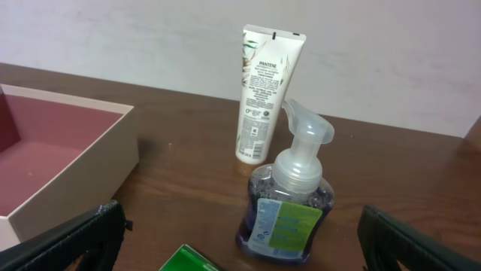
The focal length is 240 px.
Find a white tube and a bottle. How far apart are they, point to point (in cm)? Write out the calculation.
White tube: pixel (273, 46), depth ≈ 29.3 cm
Bottle: pixel (291, 194), depth ≈ 20.2 cm
Gap across the image ≈ 15.6 cm
Depth gap = 29.3 - 20.2 = 9.1 cm
Straight-line distance = sqrt(gap across the image^2 + depth gap^2) = sqrt(15.6^2 + 9.1^2) = 18.1 cm
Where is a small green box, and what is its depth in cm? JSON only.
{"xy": [186, 260], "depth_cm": 22.4}
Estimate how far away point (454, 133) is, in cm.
60.3
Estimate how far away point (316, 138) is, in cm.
18.3
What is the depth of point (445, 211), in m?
0.368
